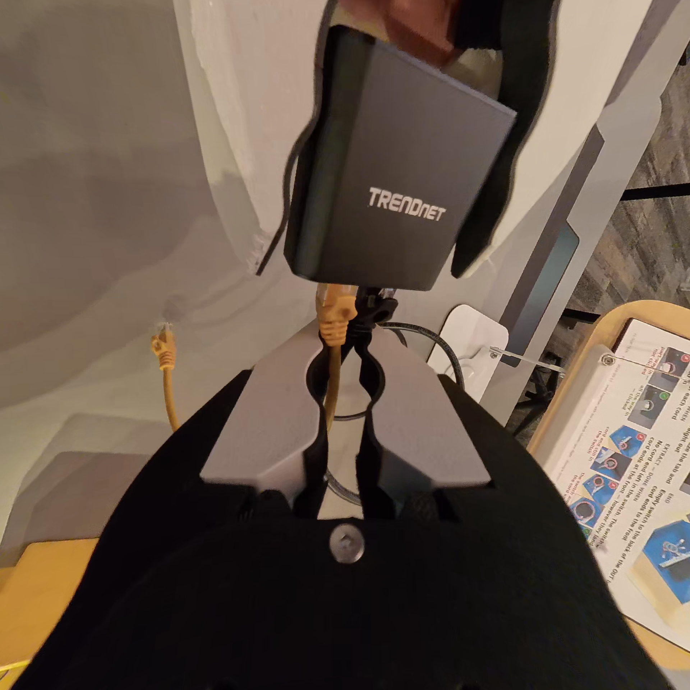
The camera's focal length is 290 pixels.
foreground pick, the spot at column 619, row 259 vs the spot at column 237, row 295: the spot at column 237, row 295
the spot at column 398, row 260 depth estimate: 0.087 m
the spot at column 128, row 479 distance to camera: 0.271 m
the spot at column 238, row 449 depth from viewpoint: 0.070 m
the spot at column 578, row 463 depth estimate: 0.304 m
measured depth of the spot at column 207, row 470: 0.065 m
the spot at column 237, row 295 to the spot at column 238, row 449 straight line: 0.224 m
